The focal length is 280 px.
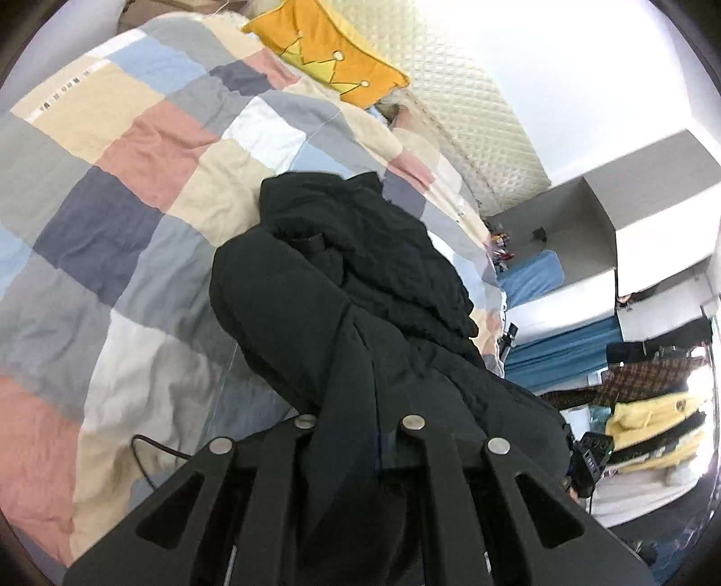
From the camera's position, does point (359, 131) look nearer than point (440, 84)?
Yes

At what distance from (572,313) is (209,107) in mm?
2185

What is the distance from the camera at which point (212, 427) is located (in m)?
0.279

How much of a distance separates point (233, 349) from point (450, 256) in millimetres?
757

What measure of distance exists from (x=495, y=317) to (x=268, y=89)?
3.633ft

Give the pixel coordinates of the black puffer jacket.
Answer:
(343, 289)

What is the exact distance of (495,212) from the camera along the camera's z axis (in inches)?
57.12

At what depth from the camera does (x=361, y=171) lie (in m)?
0.704

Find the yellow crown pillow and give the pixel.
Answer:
(329, 50)

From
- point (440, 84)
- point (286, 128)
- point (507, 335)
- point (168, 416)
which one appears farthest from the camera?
point (507, 335)

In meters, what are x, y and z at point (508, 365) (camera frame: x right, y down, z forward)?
(1.290, 0.583, 2.055)

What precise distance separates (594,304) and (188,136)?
2.217 metres

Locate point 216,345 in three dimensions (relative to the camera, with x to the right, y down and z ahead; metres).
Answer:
(-0.180, 0.062, 0.318)

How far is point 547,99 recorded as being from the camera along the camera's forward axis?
2.821 ft

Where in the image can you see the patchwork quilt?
(135, 149)

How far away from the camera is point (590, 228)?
50.41 inches

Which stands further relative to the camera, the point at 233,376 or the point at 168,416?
the point at 233,376

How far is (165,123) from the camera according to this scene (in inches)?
12.98

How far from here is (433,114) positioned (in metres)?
1.030

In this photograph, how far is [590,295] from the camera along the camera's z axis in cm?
131.4
